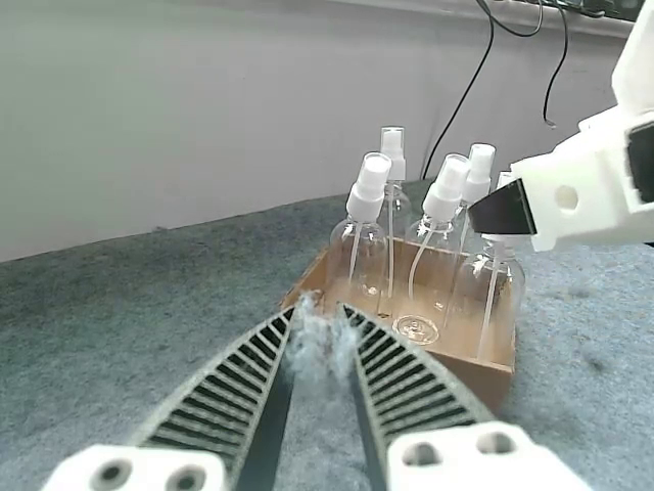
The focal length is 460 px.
<question>With the spot at pixel <148, 287> as zero, what's the depth of the spot at pixel <326, 71>?
A) 12.0 inches B) 5.6 inches</question>
<answer>B</answer>
<question>Depth of the spot at pixel <265, 15> from the viewer?
A) 19.9 inches B) 28.8 inches</question>
<answer>A</answer>
<question>Let me know the depth of the spot at pixel <482, 177>.
A) 13.8 inches B) 8.0 inches C) 4.6 inches</question>
<answer>A</answer>
